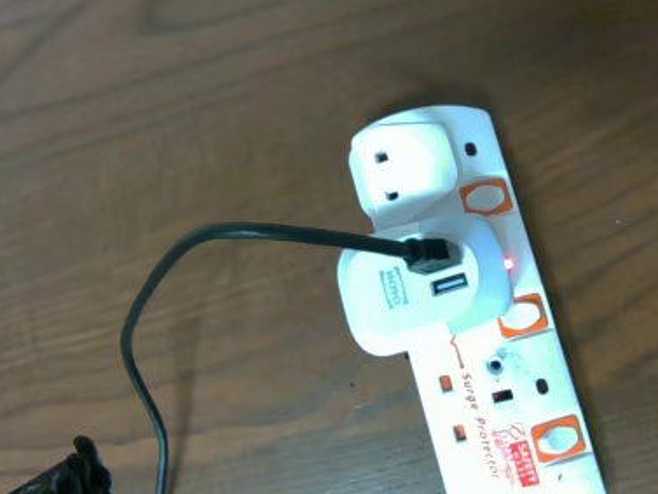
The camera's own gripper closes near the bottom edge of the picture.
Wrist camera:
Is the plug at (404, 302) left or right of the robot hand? Right
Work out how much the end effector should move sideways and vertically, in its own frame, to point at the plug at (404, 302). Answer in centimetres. Right by 1.2 centimetres and down by 3.4 centimetres
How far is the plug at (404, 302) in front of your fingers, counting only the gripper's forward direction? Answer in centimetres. 13.2 centimetres
